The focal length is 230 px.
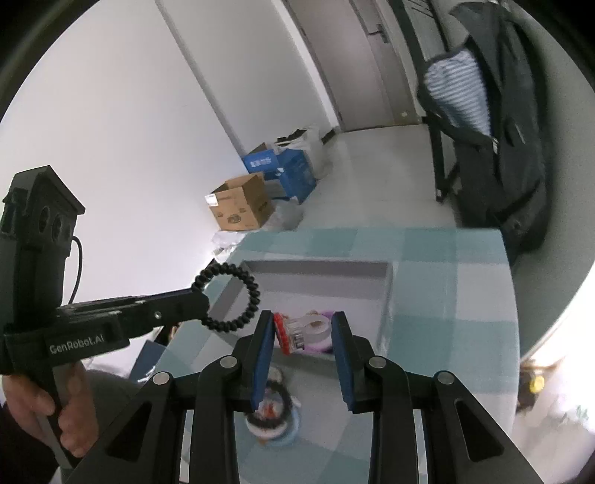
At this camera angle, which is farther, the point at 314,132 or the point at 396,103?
the point at 396,103

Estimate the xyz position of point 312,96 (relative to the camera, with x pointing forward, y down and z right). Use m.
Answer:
(1.840, -1.575, 0.085)

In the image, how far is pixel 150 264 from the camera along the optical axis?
35.07 inches

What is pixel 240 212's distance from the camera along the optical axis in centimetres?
101.5

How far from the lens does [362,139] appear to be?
1.88 meters

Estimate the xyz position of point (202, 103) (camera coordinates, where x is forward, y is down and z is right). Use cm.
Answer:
(95.9, -85.1, -55.5)

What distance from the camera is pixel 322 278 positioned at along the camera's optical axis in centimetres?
24.7

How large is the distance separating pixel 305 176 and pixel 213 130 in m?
0.63

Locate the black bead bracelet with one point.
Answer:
(232, 296)

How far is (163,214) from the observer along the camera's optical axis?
920 mm

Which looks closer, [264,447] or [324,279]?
[264,447]

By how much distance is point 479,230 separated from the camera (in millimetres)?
238

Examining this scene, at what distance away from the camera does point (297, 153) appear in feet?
4.16

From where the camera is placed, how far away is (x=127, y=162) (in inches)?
28.42

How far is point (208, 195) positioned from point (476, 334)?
1.13 m

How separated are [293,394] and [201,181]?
114.1 centimetres

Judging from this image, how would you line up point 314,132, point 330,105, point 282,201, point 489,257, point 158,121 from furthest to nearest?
point 330,105
point 314,132
point 282,201
point 158,121
point 489,257

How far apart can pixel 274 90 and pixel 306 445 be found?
195.6 cm
